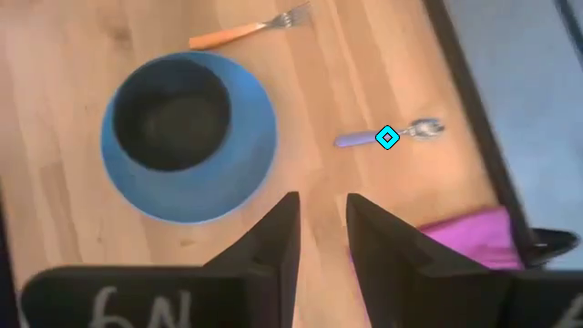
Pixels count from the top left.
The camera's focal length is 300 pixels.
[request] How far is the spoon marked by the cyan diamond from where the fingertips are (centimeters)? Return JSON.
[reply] {"answer_cm": 38.1}
